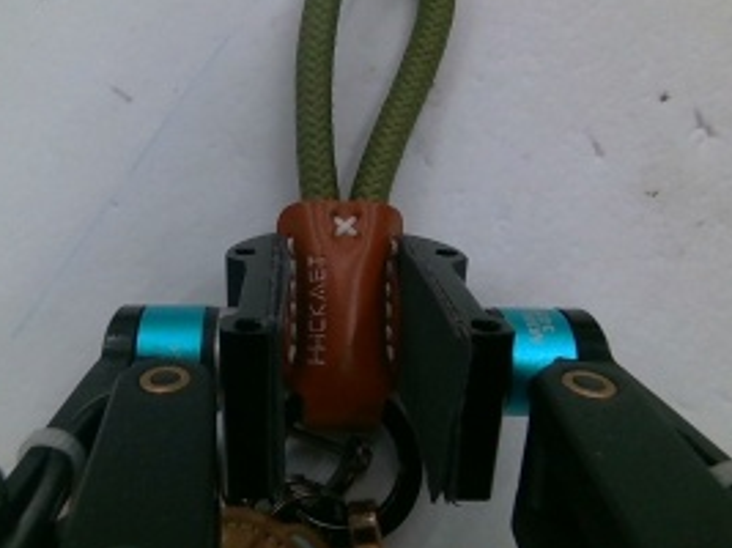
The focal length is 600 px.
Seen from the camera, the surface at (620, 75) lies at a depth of 0.123 metres.
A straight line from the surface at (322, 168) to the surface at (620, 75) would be 0.067 metres long.
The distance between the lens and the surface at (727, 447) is 0.113 metres.
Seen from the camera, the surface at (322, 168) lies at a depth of 0.096 metres.
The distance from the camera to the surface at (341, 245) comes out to 0.088 metres.
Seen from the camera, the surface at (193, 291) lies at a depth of 0.112 metres.
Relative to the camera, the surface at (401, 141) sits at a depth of 0.102 metres.
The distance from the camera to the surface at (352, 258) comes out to 0.088 metres.
